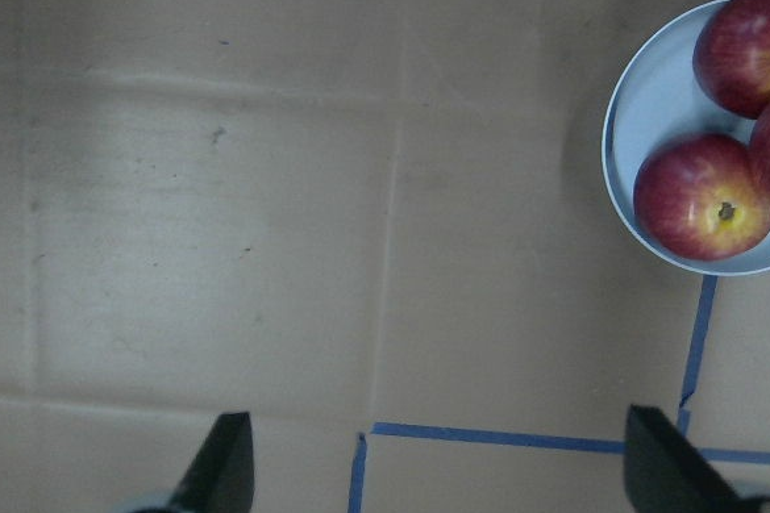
The off-center distance of the apple seen at (750, 49) from the gripper centerline is 7.3 in right.
The off-center distance of the plate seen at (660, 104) from the gripper centerline is 6.5 in right.
In the gripper frame, the plate's up/down displacement from the approach line is 3.9 in up.
